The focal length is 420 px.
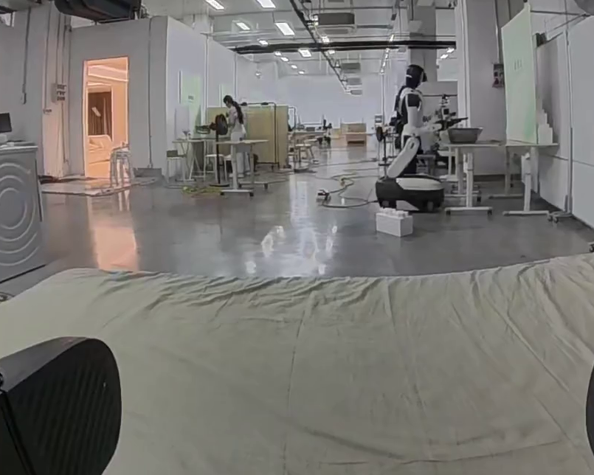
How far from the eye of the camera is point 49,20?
6.230 metres

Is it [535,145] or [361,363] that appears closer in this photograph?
[361,363]

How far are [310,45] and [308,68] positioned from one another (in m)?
0.443

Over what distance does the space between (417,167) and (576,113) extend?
6.491ft

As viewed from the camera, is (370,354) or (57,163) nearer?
(370,354)

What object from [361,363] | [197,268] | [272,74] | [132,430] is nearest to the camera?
[132,430]

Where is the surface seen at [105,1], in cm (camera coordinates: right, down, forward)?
(-348.2, -381.4, 603.6)

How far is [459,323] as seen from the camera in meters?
0.925

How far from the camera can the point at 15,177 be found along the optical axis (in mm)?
2377

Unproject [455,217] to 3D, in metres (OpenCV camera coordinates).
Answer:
(1.524, -0.153, 3.880)

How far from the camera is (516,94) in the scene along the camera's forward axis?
393.8 centimetres

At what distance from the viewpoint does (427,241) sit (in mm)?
3252

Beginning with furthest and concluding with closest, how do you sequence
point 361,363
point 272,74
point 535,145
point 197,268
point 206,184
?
point 272,74 > point 206,184 > point 535,145 > point 197,268 > point 361,363

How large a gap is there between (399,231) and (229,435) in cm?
296.8

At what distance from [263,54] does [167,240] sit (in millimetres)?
5009

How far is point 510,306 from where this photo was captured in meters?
0.965

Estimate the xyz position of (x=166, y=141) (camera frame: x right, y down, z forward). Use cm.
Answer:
(-230.6, -158.7, 702.7)

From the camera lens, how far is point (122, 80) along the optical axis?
7.050m

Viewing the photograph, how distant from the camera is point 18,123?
6.586 metres

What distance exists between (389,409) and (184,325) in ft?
1.776

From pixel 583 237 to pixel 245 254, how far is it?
2.657 meters

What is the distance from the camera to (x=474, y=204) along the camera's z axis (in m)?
4.334
